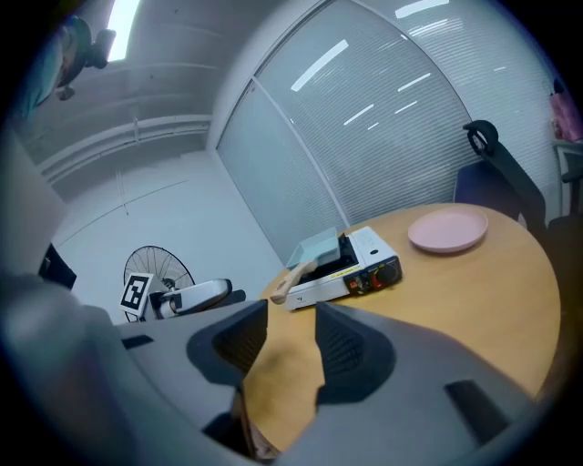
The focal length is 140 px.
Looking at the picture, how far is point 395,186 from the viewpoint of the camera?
2.413 ft

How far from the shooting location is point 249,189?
1559 mm

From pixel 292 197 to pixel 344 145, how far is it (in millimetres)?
623

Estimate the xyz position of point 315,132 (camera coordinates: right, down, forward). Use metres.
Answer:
(0.171, -0.726, 0.870)

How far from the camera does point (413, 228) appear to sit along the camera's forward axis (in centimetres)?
37.0

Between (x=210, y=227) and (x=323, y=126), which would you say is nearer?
(x=323, y=126)

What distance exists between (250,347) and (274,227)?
1523mm

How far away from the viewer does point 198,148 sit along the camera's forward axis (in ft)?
5.540

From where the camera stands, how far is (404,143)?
0.591 metres

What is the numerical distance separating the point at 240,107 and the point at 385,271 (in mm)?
1780

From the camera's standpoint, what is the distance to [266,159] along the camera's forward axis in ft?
4.032

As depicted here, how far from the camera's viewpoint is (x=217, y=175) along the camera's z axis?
1.718 metres

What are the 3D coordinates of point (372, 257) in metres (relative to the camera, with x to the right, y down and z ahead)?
(0.189, 0.060, 0.297)

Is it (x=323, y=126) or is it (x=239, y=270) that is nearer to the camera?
(x=323, y=126)

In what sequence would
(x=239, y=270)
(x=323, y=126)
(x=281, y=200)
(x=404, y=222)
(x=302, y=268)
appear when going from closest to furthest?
1. (x=302, y=268)
2. (x=404, y=222)
3. (x=323, y=126)
4. (x=281, y=200)
5. (x=239, y=270)

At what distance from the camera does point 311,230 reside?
51.10 inches

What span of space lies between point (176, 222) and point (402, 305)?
6.363ft
